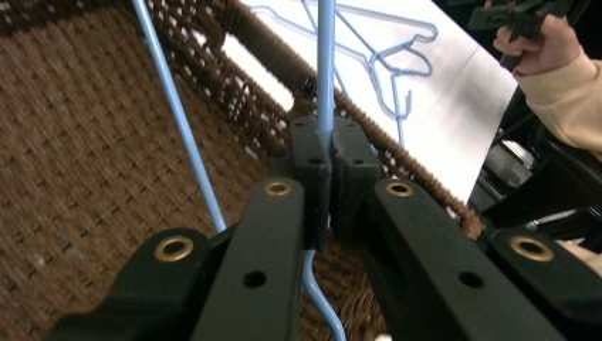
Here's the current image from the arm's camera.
Which is the more faraway one, pixel (294, 175) or pixel (521, 250)?
(A) pixel (521, 250)
(B) pixel (294, 175)
B
Depth of pixel (267, 27) from the viewer?
(A) 46.6 cm
(B) 21.8 cm
B
Between pixel (48, 252) and pixel (331, 130), which is further from where the shot was taken?
(A) pixel (48, 252)
(B) pixel (331, 130)
A
